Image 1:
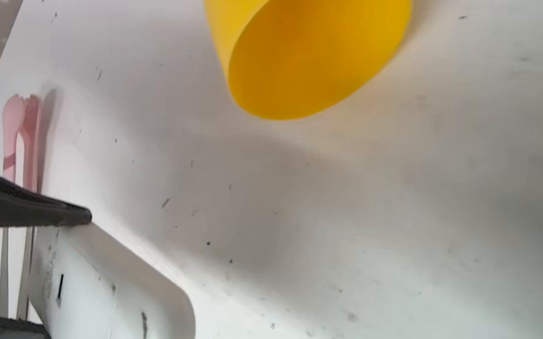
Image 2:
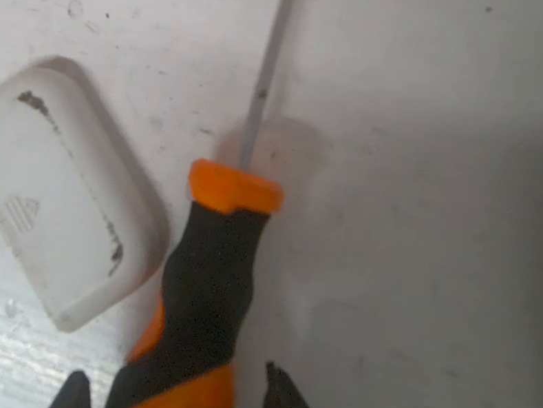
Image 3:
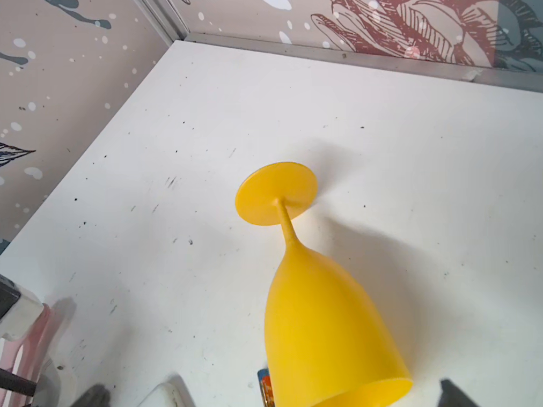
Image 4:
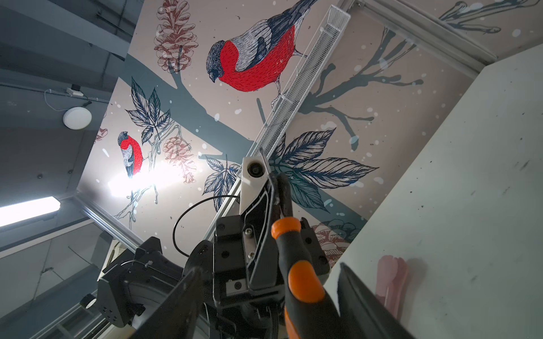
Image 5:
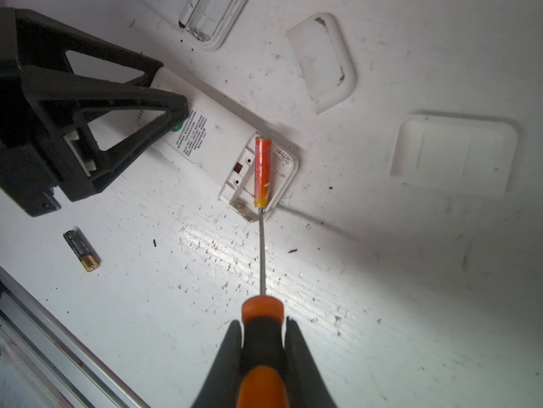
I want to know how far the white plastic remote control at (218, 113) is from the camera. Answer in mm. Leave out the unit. 153
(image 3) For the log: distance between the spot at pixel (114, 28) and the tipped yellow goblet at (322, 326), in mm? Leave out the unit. 626
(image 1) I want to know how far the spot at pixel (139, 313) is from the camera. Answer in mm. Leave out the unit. 129
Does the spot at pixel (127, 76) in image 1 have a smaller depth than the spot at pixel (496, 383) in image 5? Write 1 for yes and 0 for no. 0
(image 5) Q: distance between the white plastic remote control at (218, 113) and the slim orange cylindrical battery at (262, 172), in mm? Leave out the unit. 50
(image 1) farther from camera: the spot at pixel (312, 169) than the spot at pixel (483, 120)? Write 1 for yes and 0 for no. 1
